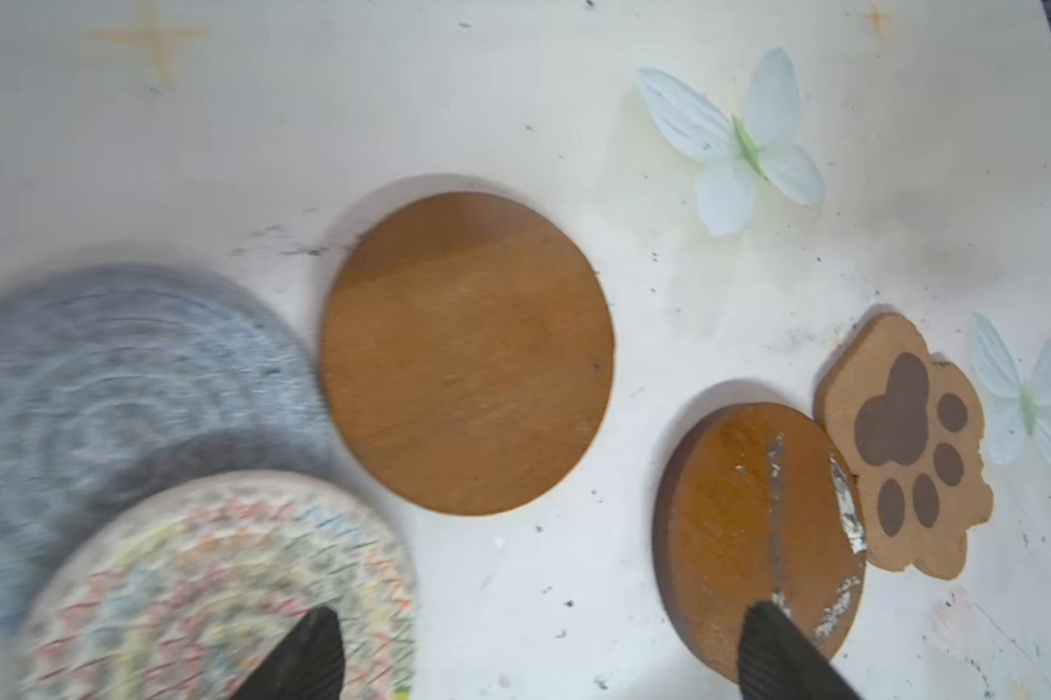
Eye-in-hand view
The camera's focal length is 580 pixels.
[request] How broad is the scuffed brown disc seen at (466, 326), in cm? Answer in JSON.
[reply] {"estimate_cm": 10.6}
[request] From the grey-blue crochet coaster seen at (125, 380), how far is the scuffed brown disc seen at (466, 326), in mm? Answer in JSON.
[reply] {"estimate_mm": 104}
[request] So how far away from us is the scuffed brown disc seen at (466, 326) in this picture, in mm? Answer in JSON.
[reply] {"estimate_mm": 207}
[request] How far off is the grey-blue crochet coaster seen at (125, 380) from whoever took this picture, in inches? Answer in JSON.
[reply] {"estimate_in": 6.7}
